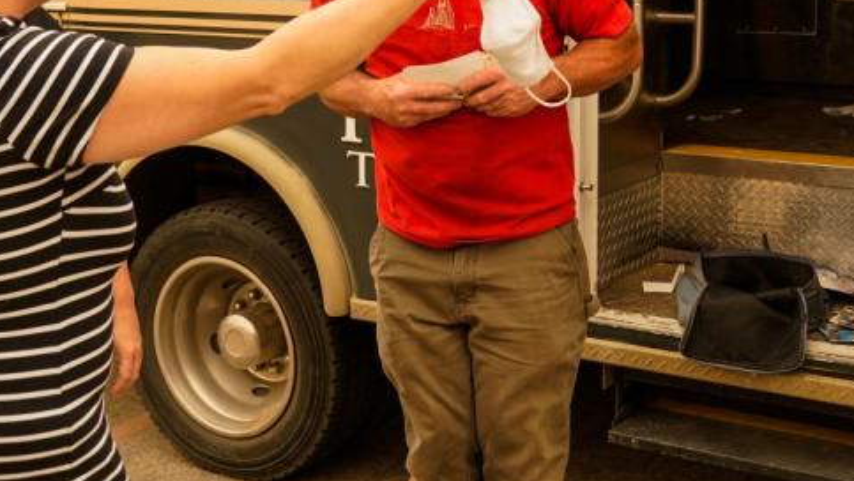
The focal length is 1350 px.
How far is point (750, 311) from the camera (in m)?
3.066
